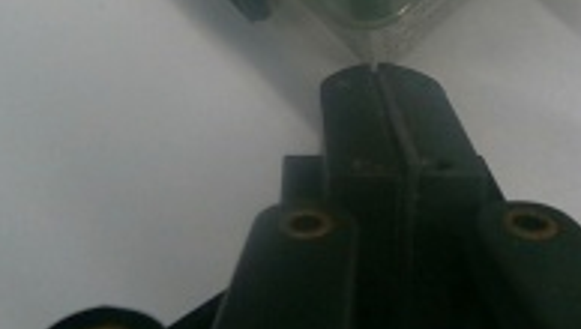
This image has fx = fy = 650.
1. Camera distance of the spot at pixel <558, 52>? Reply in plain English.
The spot at pixel <558, 52> sits 12.0 cm from the camera.
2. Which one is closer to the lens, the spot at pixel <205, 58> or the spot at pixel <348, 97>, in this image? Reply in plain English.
Comparing the spot at pixel <205, 58> and the spot at pixel <348, 97>, the smaller distance from the camera belongs to the spot at pixel <348, 97>.
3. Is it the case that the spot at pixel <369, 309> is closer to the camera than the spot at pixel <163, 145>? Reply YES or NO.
YES
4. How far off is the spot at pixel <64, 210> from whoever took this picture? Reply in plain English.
From where the picture was taken, the spot at pixel <64, 210> is about 13.5 cm away.
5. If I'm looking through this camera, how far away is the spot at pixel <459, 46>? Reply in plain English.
Along the camera's viewing axis, the spot at pixel <459, 46> is 12.3 cm out.
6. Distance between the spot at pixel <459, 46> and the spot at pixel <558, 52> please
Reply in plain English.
The vector from the spot at pixel <459, 46> to the spot at pixel <558, 52> has a length of 1.8 cm.
